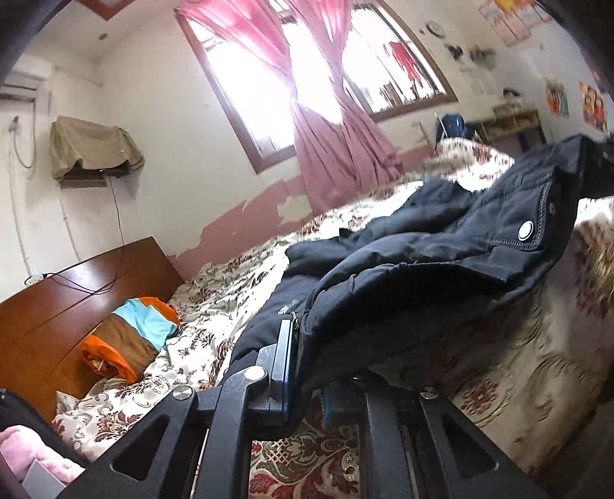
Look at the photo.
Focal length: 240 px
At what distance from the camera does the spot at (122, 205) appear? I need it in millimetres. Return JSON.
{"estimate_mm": 1254}
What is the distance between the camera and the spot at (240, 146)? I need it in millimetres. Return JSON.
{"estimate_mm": 1381}
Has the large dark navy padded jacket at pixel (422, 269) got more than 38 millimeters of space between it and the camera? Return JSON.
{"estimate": true}
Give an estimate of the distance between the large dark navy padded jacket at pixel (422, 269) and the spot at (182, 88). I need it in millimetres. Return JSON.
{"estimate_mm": 1975}
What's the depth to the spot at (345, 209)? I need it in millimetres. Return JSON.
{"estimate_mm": 1175}
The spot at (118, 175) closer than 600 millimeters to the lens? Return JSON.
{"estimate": false}
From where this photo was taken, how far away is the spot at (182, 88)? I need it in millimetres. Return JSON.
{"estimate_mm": 1201}
